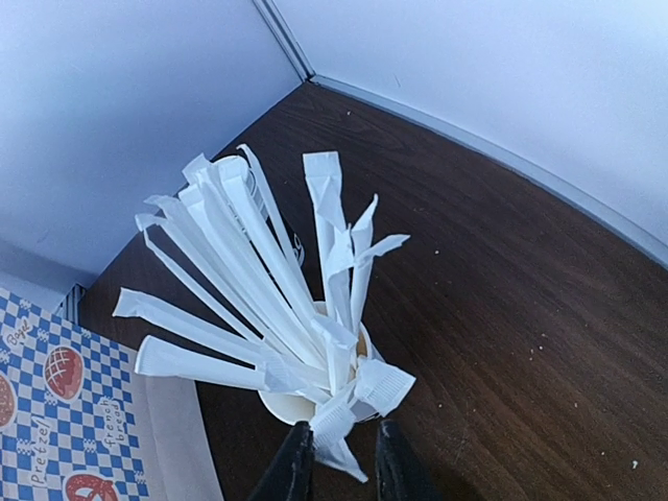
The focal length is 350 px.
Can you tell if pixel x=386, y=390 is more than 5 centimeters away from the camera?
yes

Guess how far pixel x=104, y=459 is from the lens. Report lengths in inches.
I'd estimate 8.3 inches.

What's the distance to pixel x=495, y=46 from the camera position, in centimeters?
Its depth is about 29.0 centimeters.

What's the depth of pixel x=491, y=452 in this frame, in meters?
Looks like 0.237 meters.

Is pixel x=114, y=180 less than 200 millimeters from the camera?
no

